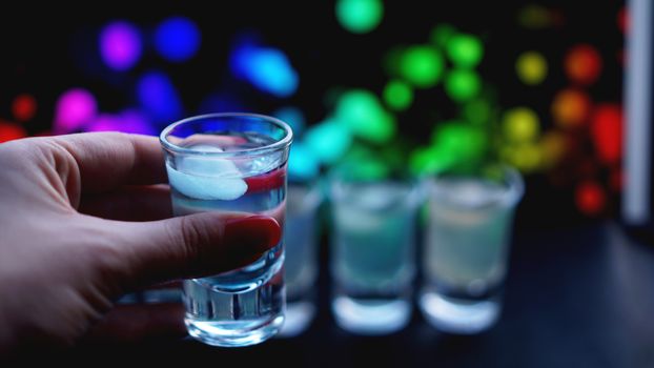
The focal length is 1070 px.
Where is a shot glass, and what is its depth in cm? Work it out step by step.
Pixel: (231, 186)
Edges: (225, 115), (240, 344)
Span in pixels = sqrt((240 - 225)^2 + (344 - 115)^2) = 229 px
Actual span ≈ 7.4 cm
Depth = focal length * actual span / span in pixels = 1070 * 7.4 / 229 = 34.6 cm
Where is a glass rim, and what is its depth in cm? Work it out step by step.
Pixel: (230, 152)
Edges: (159, 138), (292, 134)
Span in pixels = sqrt((292 - 159)^2 + (138 - 134)^2) = 133 px
Actual span ≈ 4.1 cm
Depth = focal length * actual span / span in pixels = 1070 * 4.1 / 133 = 33.0 cm
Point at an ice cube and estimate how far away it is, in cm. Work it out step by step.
Pixel: (207, 177)
Edges: (167, 169), (246, 184)
Span in pixels = sqrt((246 - 167)^2 + (184 - 169)^2) = 80 px
Actual span ≈ 2.5 cm
Depth = focal length * actual span / span in pixels = 1070 * 2.5 / 80 = 33.4 cm
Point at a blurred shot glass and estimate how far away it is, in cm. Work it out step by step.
Pixel: (468, 246)
Edges: (453, 332), (481, 168)
Span in pixels = sqrt((481 - 453)^2 + (332 - 168)^2) = 166 px
Actual span ≈ 8.2 cm
Depth = focal length * actual span / span in pixels = 1070 * 8.2 / 166 = 52.9 cm
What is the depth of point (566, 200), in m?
0.634
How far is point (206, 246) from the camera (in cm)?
32.0
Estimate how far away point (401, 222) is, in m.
0.509
